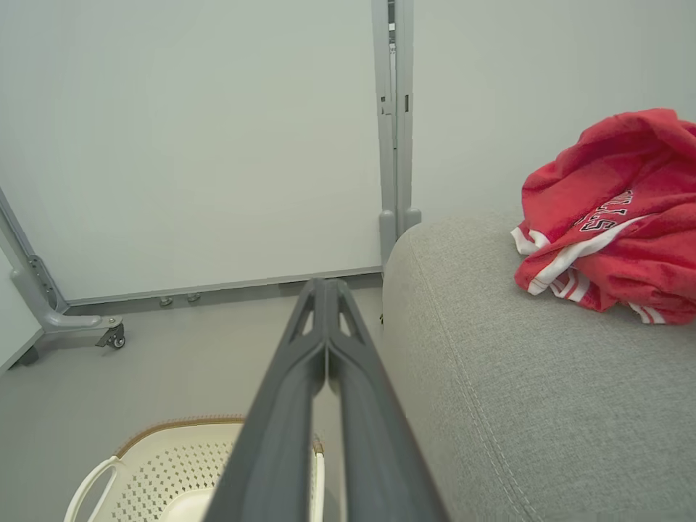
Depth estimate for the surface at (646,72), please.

80.5 cm

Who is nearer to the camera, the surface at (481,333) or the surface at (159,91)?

the surface at (481,333)

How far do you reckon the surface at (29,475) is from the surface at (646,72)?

150.3 cm

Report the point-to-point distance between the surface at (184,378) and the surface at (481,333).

68.4 cm

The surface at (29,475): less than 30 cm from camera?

no

